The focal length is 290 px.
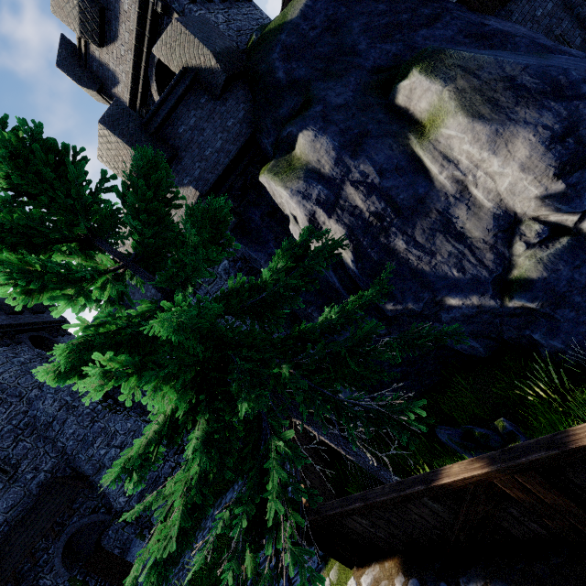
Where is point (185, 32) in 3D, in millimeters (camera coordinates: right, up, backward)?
(-2867, 6942, -7809)

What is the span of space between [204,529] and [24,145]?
15088mm

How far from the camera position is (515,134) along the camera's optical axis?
18.2 feet

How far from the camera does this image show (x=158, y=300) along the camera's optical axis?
487cm

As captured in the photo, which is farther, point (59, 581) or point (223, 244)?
point (59, 581)

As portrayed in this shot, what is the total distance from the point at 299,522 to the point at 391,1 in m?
12.1

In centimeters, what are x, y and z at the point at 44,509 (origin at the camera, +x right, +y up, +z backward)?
(-1202, -1047, -1416)

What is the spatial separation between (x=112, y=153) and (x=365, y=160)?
711cm

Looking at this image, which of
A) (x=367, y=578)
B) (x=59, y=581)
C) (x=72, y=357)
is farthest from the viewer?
(x=59, y=581)

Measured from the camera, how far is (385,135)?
6.84 m

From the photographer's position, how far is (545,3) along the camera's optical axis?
9414 mm

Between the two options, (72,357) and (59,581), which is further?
(59,581)

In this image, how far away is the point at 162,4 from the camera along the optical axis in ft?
32.2

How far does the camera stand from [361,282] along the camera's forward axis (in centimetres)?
700

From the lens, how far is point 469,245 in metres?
6.16

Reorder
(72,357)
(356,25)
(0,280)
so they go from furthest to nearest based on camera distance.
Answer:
(356,25) > (0,280) > (72,357)

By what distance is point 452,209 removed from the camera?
6.32 m

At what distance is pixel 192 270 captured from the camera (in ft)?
14.0

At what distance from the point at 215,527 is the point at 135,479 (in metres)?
1.51

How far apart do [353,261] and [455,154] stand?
9.96ft

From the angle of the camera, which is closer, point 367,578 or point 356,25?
point 367,578

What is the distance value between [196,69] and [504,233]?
9.04 metres

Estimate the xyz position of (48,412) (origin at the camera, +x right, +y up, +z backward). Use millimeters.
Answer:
(-12219, -5961, -14617)
